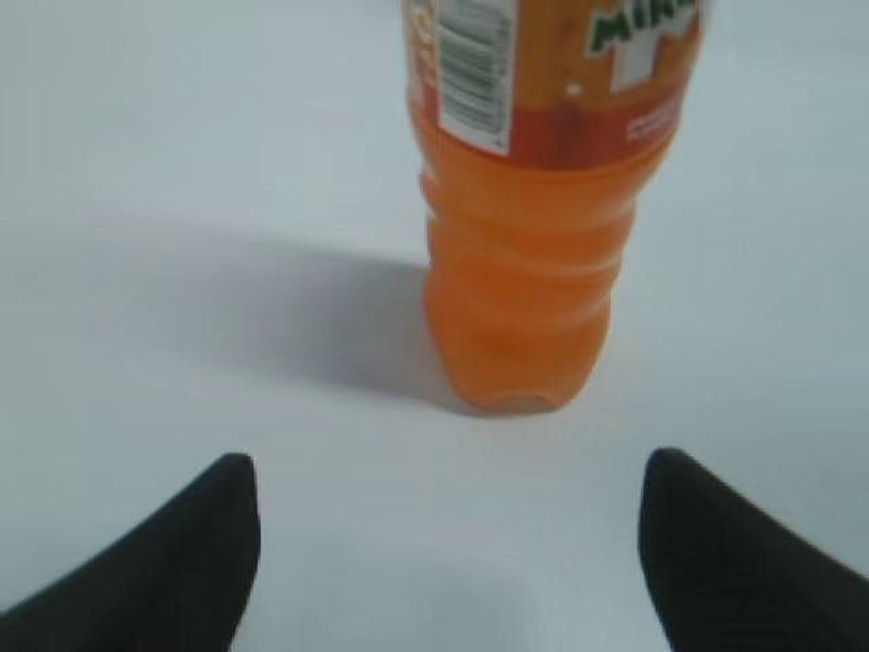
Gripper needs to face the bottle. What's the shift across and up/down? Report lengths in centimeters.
2.1 cm right and 2.8 cm up

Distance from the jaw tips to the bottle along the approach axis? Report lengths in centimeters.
5.9 cm

